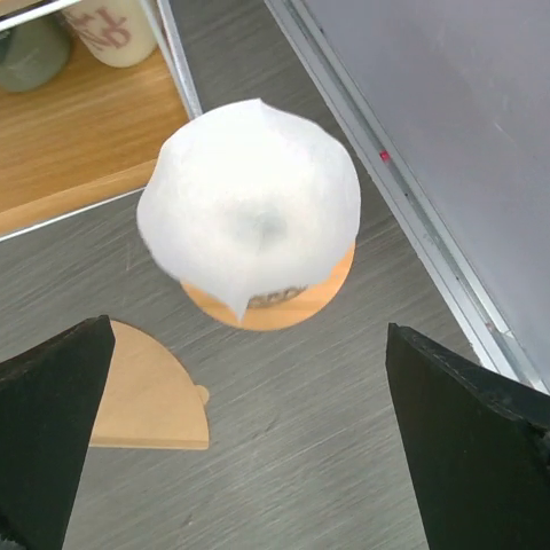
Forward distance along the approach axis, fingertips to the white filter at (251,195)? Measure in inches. 4.0
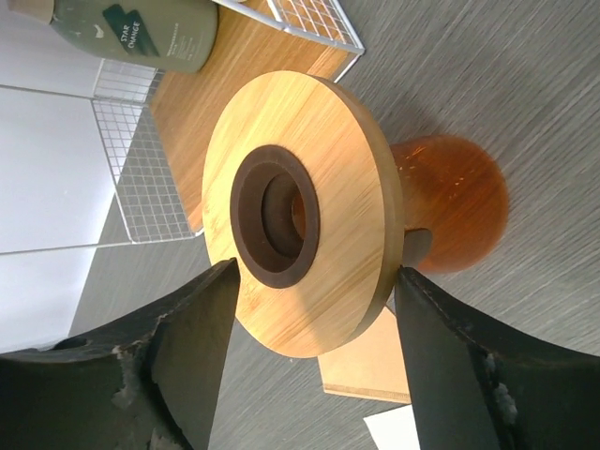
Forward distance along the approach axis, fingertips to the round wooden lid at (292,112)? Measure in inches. 2.1
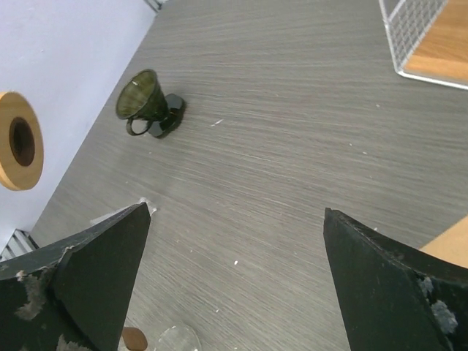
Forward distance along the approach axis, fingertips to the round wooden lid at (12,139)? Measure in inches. 6.9
